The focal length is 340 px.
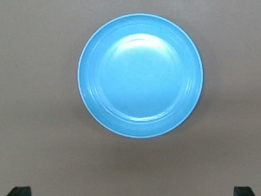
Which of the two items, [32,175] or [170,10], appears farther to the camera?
[32,175]

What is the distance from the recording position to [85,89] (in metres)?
0.557

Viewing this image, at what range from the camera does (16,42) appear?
0.572 m

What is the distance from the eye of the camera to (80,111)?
58.4cm

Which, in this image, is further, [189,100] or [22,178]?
[22,178]

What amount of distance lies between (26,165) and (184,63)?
320 millimetres

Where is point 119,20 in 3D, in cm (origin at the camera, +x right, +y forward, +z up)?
(-1.7, 53.0, 12.3)

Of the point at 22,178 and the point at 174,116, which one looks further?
the point at 22,178

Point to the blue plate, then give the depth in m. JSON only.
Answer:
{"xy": [139, 75], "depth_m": 0.558}

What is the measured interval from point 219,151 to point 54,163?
0.281 metres

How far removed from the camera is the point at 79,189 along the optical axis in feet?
1.994

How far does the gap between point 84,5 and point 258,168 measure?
39.8 centimetres

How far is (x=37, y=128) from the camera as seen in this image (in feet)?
1.952

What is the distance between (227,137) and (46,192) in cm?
32.3

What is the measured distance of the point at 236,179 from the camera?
1.910 feet

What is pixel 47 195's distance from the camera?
0.615 m

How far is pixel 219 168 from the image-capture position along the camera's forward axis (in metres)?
0.581

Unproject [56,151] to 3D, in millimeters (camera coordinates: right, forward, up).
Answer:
(-125, 599, -89)
